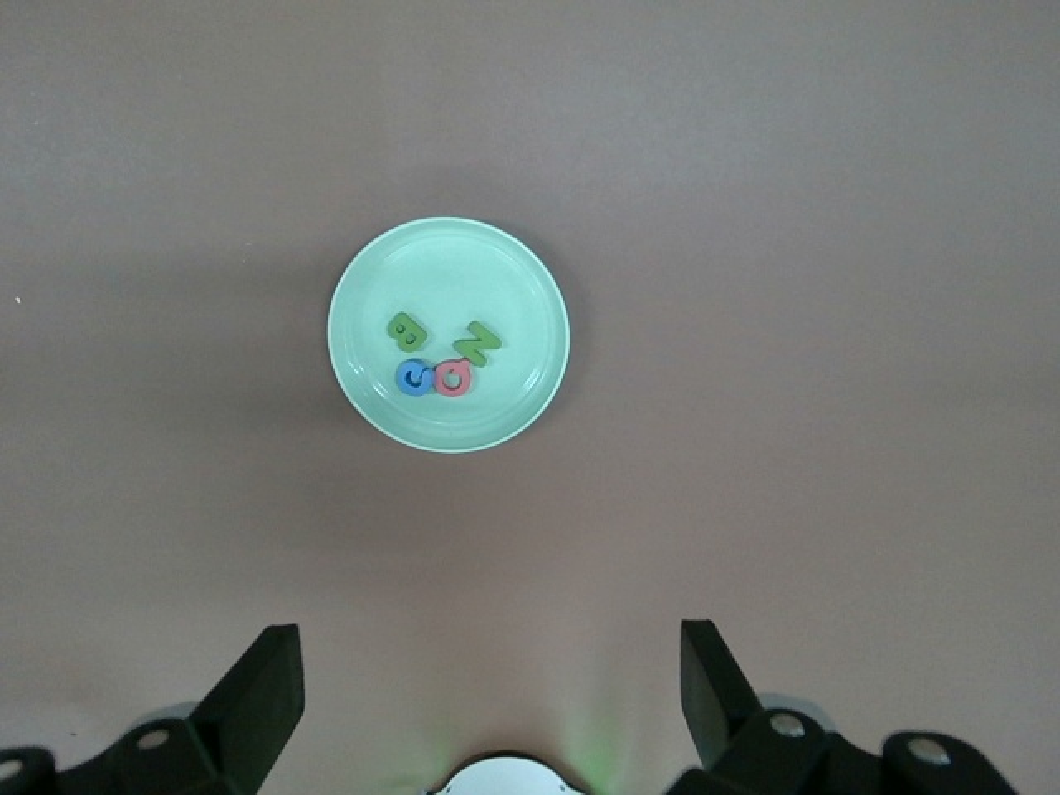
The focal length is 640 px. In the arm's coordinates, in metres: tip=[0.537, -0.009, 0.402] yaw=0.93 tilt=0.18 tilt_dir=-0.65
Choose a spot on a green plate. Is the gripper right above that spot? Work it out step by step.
Green plate: at (451, 293)
Where the gripper would land: (516, 331)
Gap right in the image: about -0.054 m
Gap up in the image: about 0.032 m
Image right, in the arm's axes = (cos(yaw), sin(yaw)) = (cos(0.93), sin(0.93)) = (0.598, 0.802)
Image up, in the arm's axes = (-sin(yaw), cos(yaw)) = (-0.802, 0.598)
Move = gap right * image right + gap up * image up = -0.054 * (0.598, 0.802) + 0.032 * (-0.802, 0.598) = (-0.058, -0.024) m
Target = tip + move = (0.537, -0.009) + (-0.058, -0.024) = (0.479, -0.033) m
Distance to move = sqrt((-0.058)^2 + (-0.024)^2) = 0.063 m
Lined up (within 0.02 m)? 0.063 >= 0.02, so no
